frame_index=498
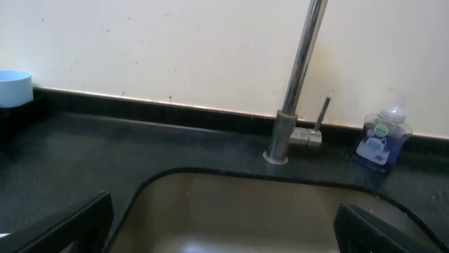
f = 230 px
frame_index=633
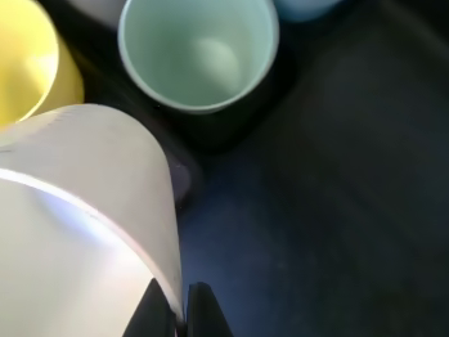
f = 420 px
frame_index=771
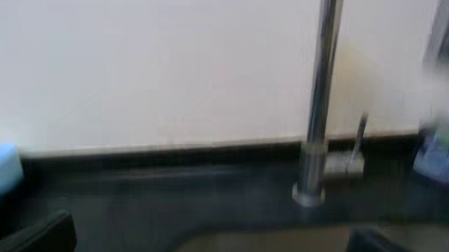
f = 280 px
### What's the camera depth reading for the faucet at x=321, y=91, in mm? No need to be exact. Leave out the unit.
364

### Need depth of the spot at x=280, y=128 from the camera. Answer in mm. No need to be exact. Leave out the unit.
499

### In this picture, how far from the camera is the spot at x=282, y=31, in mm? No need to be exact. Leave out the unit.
430

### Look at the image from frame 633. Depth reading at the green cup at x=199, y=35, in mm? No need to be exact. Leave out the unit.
267

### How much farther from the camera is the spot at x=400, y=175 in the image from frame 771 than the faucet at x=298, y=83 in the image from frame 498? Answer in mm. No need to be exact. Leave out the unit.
109

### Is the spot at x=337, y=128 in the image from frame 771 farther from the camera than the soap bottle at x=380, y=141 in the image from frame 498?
yes

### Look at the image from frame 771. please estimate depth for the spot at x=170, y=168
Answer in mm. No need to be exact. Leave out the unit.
515

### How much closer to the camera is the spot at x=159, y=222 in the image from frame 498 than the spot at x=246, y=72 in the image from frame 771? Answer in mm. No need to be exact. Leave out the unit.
73

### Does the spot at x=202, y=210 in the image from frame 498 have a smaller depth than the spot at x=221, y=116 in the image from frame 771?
yes

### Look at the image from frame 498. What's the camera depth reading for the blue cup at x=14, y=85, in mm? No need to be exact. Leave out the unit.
404

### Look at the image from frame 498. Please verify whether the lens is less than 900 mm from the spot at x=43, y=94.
yes

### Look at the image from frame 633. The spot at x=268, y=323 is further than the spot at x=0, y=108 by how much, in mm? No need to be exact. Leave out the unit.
40

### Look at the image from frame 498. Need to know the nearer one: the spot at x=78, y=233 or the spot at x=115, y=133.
spot at x=78, y=233

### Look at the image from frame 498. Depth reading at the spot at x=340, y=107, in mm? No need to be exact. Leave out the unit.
514

